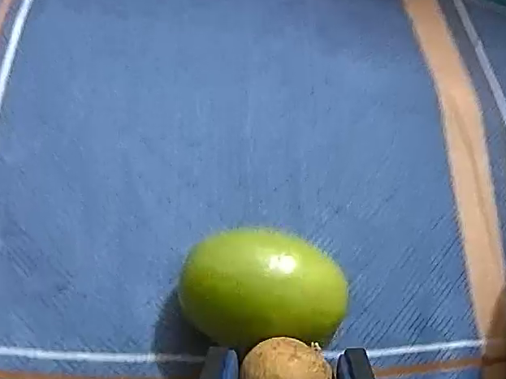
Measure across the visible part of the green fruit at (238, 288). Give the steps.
Physical size ~ 5.0 cm
Endpoints: (178, 288), (348, 288)
Apparent size = 348 - 178 = 170 px
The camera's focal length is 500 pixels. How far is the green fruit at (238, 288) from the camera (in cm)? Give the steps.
Depth = focal length * physical size / apparent size = 500 * 5.0 / 170 = 14.7 cm
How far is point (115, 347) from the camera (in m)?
0.147
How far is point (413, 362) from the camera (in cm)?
17.6
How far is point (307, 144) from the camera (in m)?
0.196
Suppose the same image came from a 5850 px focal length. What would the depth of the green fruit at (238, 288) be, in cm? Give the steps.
Depth = focal length * physical size / apparent size = 5850 * 5.0 / 170 = 172.1 cm
